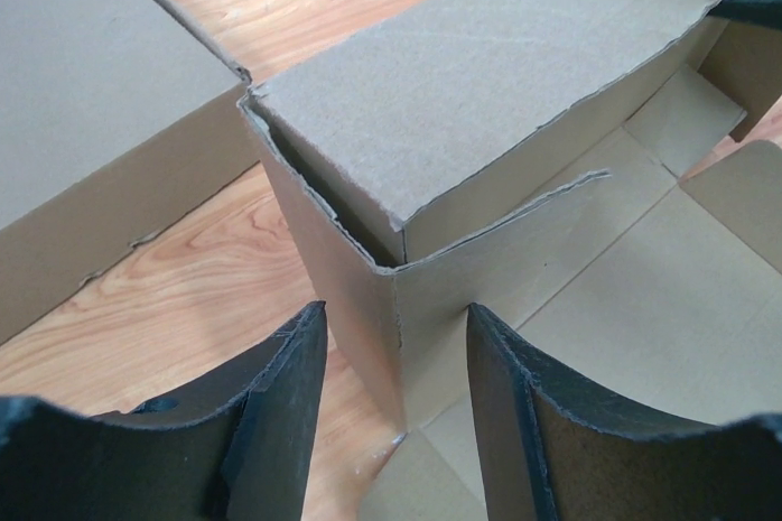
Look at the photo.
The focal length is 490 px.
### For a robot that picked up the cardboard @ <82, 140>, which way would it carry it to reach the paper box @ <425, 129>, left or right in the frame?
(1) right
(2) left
1

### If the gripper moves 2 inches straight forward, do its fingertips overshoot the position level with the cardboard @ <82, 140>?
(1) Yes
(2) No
2

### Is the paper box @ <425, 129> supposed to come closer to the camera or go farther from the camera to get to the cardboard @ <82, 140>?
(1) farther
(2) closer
1

